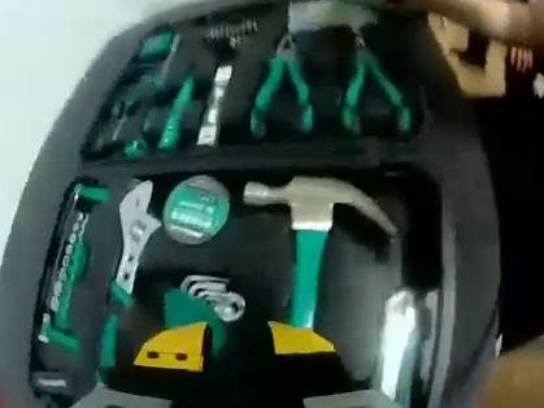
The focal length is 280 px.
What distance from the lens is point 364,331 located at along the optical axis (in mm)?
144

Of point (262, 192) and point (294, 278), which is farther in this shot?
point (262, 192)

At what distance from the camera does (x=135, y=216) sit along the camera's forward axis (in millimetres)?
216

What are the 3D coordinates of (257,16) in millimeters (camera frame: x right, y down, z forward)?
(-11, -253, 309)

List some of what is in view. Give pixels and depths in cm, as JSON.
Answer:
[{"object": "open toolbox", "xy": [22, 268], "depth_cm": 27.3}, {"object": "round tape measure", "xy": [196, 209], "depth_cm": 19.9}, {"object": "adjustable wrench", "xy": [129, 239], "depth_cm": 20.9}, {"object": "hammer", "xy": [308, 216], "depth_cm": 18.3}]

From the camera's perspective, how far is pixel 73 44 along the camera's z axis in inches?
17.07

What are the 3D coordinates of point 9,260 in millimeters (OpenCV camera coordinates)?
(-440, 101, 299)

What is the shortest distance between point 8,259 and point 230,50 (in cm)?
49.4

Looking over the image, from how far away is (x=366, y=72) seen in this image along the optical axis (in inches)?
8.82

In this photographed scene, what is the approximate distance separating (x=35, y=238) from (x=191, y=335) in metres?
0.36

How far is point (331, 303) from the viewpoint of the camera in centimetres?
15.7

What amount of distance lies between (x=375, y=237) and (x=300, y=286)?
57 millimetres

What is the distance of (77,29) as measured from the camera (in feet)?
1.41

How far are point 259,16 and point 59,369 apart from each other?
1.587ft

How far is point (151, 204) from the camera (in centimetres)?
21.7

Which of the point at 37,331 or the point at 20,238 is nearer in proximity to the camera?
the point at 37,331

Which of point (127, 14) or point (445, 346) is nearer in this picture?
point (445, 346)

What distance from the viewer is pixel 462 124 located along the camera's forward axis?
7.30 inches
